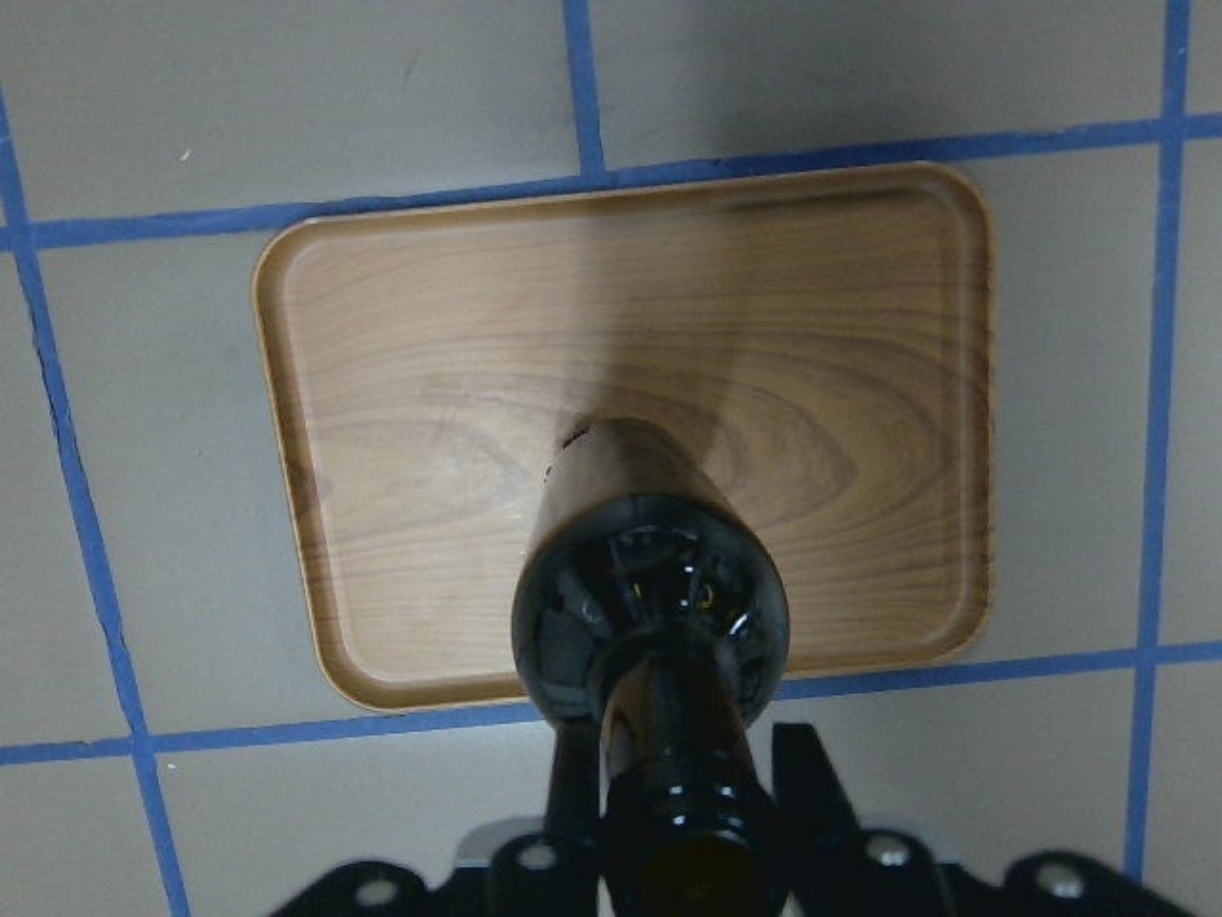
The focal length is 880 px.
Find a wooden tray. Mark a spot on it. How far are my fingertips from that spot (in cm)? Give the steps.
Where the fingertips would meet: pixel (684, 779), depth ≈ 16.0 cm
Wooden tray: pixel (791, 319), depth ≈ 38.1 cm
Forward = object depth - fingertip depth = 38.1 - 16.0 = 22.1 cm
Right of the fingertips ≈ 6.2 cm
Down from the fingertips ≈ -11.8 cm
Total distance = √(forward² + right² + down²) = √(22.1² + 6.2² + (-11.8)²) = 25.8 cm
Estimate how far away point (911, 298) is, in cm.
37.9
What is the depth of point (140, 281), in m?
0.375
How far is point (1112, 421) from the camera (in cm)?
39.5
